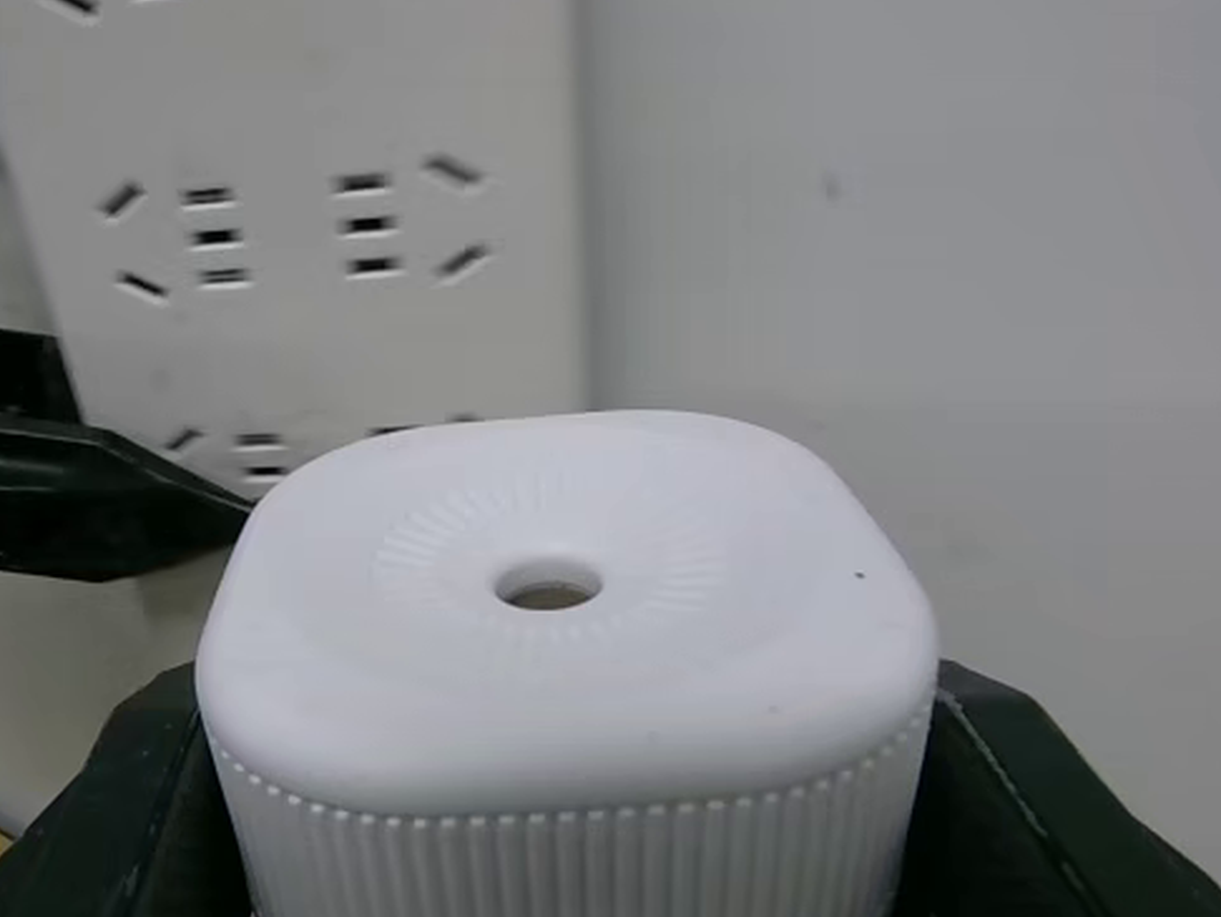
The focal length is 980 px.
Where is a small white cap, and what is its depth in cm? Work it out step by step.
Pixel: (569, 689)
Opposite edges: (228, 801), (920, 752)
Size in the image = sqrt((920 - 228)**2 + (801 - 752)**2) = 694 px
Real size ~ 4.9 cm
Distance from the camera = focal length * real size / size in the image = 980 * 4.9 / 694 = 6.9 cm
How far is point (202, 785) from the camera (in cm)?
7.4
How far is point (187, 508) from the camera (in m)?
0.169
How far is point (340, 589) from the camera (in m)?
0.079
